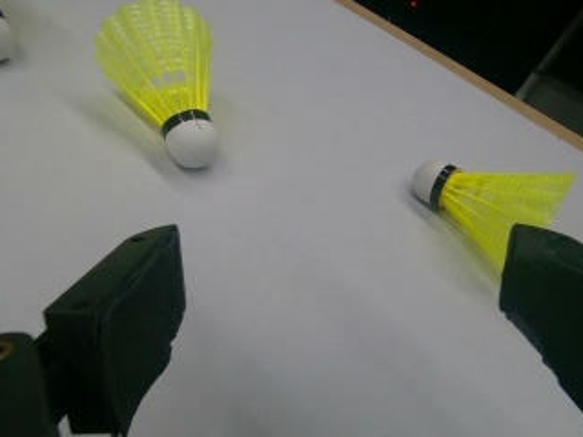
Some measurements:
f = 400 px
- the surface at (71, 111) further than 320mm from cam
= No
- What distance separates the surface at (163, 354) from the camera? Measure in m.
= 0.082
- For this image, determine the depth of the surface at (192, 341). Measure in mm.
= 150
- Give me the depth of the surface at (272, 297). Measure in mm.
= 172
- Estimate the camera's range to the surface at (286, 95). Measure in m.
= 0.290
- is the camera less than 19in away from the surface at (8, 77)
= Yes
